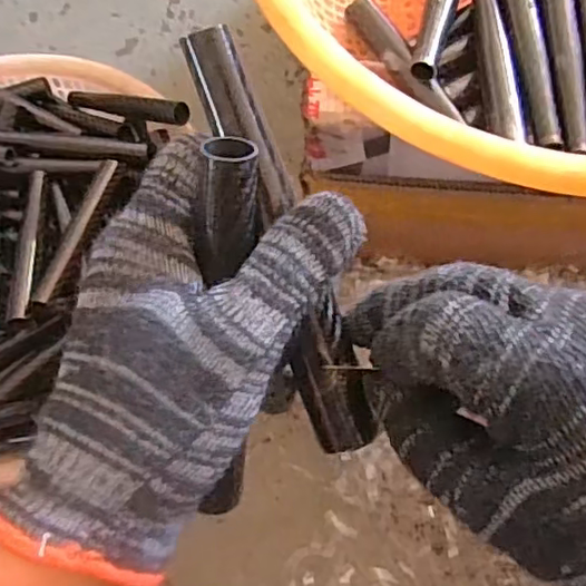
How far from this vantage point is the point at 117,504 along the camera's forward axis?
7.57 inches

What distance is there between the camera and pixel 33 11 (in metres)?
0.854

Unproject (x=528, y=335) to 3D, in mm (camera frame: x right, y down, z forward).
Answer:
(65, 11, 180)

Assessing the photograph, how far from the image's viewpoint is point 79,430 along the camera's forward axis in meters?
0.198

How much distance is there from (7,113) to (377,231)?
1.200 feet

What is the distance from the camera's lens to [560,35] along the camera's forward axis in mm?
419

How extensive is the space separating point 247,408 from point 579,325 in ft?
0.318

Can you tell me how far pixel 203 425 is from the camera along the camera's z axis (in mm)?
195

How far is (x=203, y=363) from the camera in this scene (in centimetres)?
19.5

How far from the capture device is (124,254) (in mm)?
209

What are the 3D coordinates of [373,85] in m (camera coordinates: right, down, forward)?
(0.041, -0.103, 0.327)

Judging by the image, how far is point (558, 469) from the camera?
0.574 ft

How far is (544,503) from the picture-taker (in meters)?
0.182

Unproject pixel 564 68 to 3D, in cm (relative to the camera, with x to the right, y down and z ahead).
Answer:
(17.5, -14.5, 41.2)
